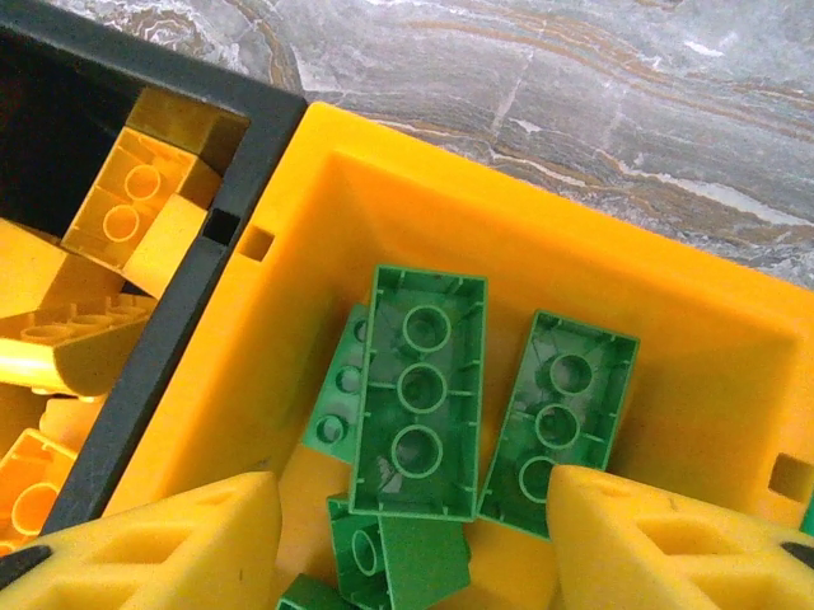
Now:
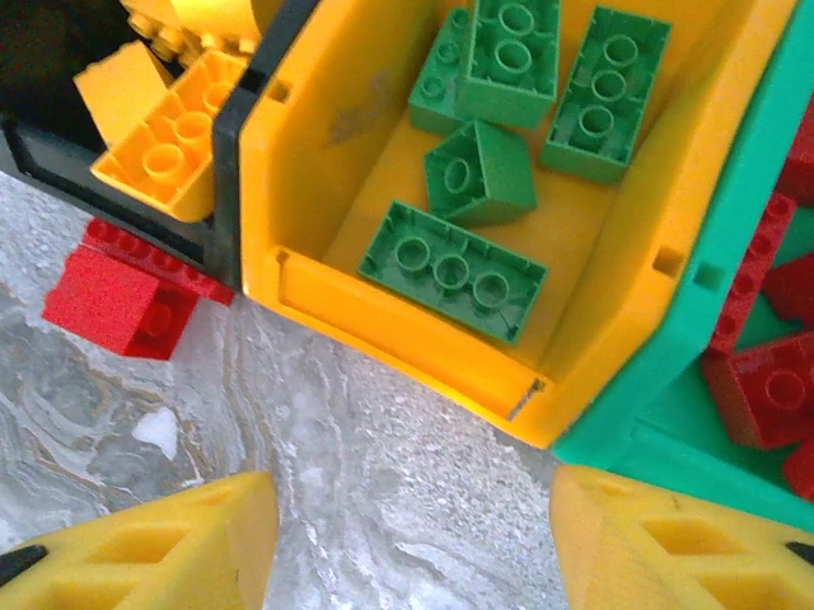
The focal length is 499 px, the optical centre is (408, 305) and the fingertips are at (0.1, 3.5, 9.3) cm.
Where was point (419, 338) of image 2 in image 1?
out of view
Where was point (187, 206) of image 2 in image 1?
out of view
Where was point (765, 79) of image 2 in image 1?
out of view
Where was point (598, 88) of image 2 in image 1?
[544, 432]
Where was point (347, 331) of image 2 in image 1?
out of view
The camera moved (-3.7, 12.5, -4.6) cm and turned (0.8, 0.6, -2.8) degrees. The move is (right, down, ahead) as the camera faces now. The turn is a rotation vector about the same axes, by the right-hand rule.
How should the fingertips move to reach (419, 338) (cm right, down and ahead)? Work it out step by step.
Same point in image 1: out of view, so can't triangulate
Estimated depth ≈ 16.1 cm
Right of the camera = (x - centre x) * depth / focal length = (419 - 408) * 16.1 / 499 = 0.4 cm
Down from the camera = (y - centre y) * depth / focal length = (338 - 305) * 16.1 / 499 = 1.1 cm
From the fingertips = (right, down, depth) - fingertips = (0.4, 1.1, 16.1) - (0.1, 3.5, 9.3) = (0.3, -2.4, 6.8) cm
Would closing now pinch that exact spot? no
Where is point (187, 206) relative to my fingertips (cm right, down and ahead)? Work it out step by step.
Same point in image 1: out of view, so can't triangulate
Estimated depth ≈ 15.9 cm
Right of the camera = (x - centre x) * depth / focal length = (187 - 408) * 15.9 / 499 = -7.0 cm
Down from the camera = (y - centre y) * depth / focal length = (206 - 305) * 15.9 / 499 = -3.2 cm
From the fingertips = (right, down, depth) - fingertips = (-7.0, -3.2, 15.9) - (0.1, 3.5, 9.3) = (-7.1, -6.7, 6.6) cm
Would closing now pinch that exact spot? no
